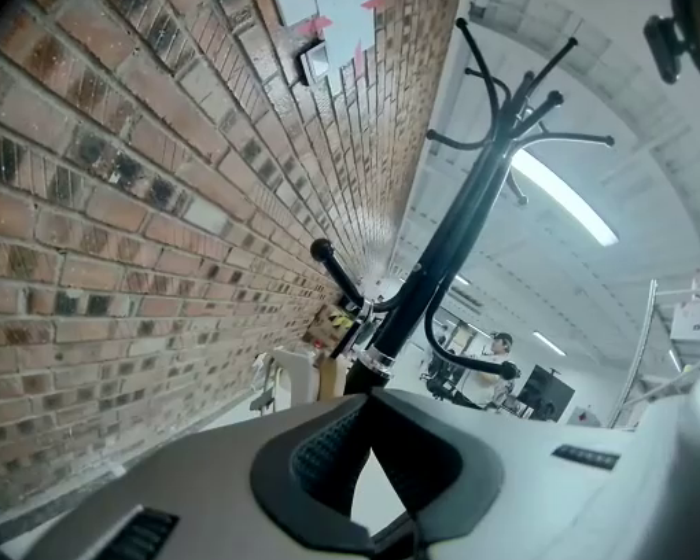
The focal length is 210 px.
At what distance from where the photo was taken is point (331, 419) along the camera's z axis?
7.5 cm

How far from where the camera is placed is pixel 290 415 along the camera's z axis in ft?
0.252

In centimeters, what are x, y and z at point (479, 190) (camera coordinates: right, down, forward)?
(15.8, -11.5, 22.1)

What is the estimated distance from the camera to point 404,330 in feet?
0.733

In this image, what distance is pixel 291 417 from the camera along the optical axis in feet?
0.245

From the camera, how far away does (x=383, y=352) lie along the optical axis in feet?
0.729

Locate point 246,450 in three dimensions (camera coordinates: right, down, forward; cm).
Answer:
(-3.4, 5.4, 5.0)

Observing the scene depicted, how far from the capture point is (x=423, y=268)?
0.749 ft

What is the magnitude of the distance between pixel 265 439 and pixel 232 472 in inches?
0.74

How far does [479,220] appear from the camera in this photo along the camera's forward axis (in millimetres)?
223

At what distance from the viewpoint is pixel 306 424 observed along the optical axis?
7.0 cm

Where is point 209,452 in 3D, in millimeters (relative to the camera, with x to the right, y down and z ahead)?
(-45, 52, 46)

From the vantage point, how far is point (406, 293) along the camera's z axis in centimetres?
22.9
